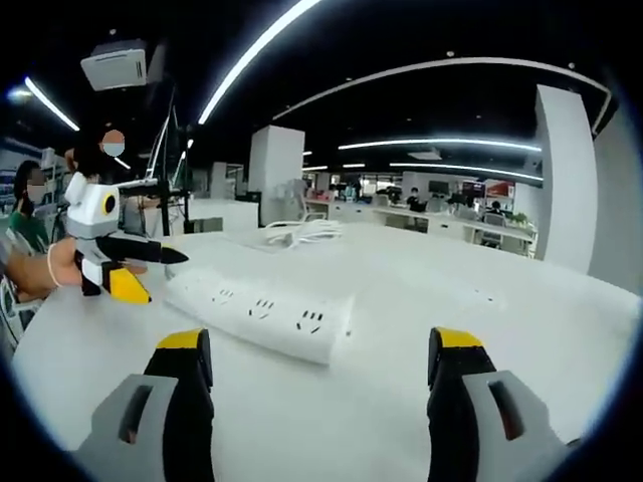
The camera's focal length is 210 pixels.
Judging by eye, the spot at [237, 66] is 1.9 m from the camera.
Judging by eye, the spot at [293, 109] is 3.8 m from the camera.
Judging by eye, the spot at [217, 243] is 0.5 m from the camera.
